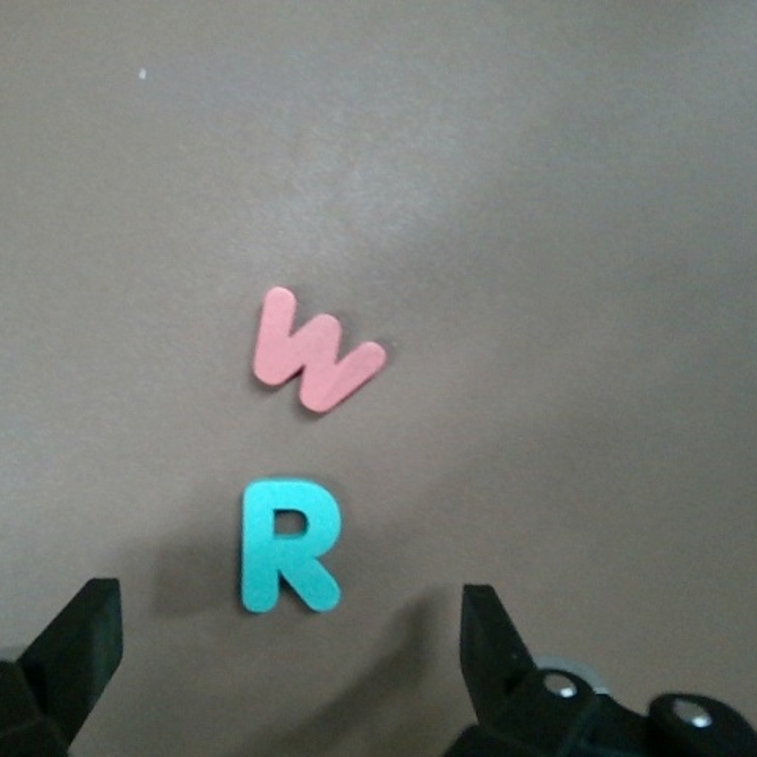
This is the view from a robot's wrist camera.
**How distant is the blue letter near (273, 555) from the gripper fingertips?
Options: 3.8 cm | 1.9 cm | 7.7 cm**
1.9 cm

